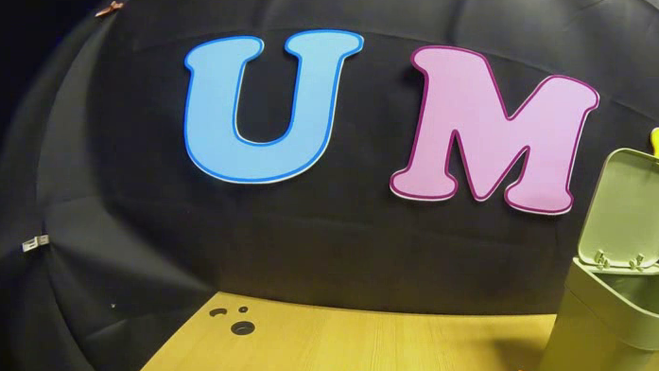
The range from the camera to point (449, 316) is 56.4 cm.
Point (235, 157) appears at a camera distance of 51.1 cm.
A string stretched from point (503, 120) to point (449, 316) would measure 47.9 cm.
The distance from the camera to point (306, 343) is 49.7 cm.
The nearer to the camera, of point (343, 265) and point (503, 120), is point (503, 120).
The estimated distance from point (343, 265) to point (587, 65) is 65.5 cm.
